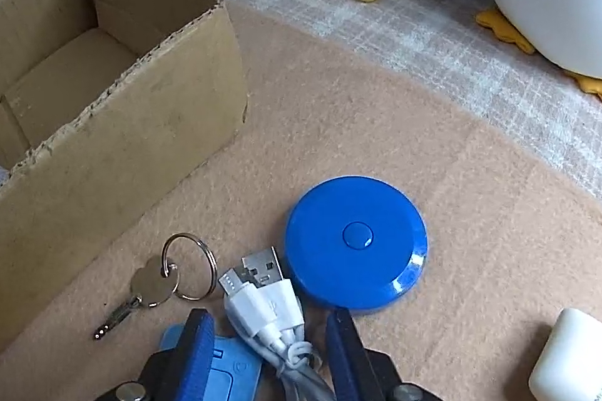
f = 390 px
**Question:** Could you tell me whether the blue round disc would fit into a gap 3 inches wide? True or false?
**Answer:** True.

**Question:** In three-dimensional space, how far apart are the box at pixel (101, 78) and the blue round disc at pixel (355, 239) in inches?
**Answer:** 6.4 inches.

